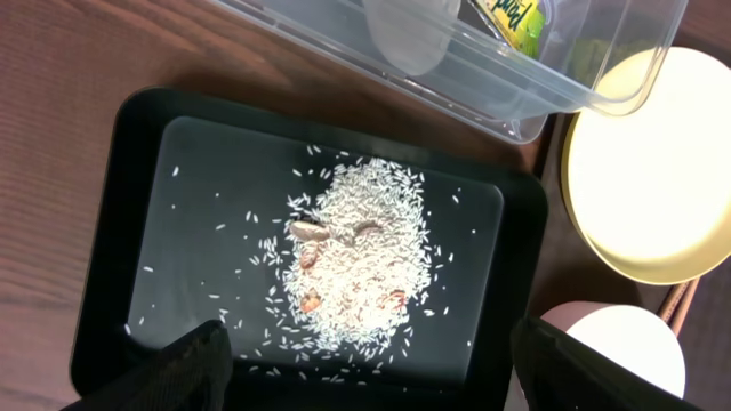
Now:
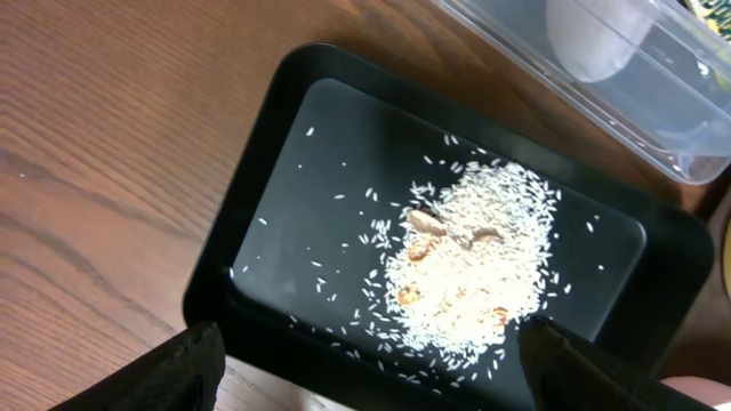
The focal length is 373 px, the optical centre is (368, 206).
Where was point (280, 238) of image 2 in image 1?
[170, 281]
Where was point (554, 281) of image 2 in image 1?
[438, 253]
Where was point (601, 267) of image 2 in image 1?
[474, 231]
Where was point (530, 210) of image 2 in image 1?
[401, 196]
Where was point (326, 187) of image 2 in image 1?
[205, 221]
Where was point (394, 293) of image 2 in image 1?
[297, 304]
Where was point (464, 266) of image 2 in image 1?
[351, 262]
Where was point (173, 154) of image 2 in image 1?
[31, 225]
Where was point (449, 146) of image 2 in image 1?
[313, 156]
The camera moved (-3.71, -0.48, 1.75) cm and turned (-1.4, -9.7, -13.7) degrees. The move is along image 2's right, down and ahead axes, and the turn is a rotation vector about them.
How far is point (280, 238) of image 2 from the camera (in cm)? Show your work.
In image 1: (170, 281)
Lens distortion: small
With the camera's turn undone = (170, 281) rotated by (1.4, 9.7, 13.7) degrees = (235, 228)
Disparity in x = 235 − 280 = -45 px
Pixels from centre = 235 − 368 = -133 px
Depth = (focal length × move right − pixels from centre × move ahead) ÷ disparity = (373 × (-3.71) − (-133) × 1.75) ÷ (-45) = (-1383.83 − (-232.75)) ÷ (-45) = -1151.08 ÷ (-45) = 25.6 cm
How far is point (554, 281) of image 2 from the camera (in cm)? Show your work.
In image 1: (438, 253)
Lens distortion: small
With the camera's turn undone = (438, 253) rotated by (1.4, 9.7, 13.7) degrees = (492, 269)
Disparity in x = 492 − 554 = -62 px
Pixels from centre = 492 − 368 = 124 px
Depth = (focal length × move right − pixels from centre × move ahead) ÷ disparity = (373 × (-3.71) − 124 × 1.75) ÷ (-62) = (-1383.83 − 217) ÷ (-62) = -1600.83 ÷ (-62) = 25.8 cm
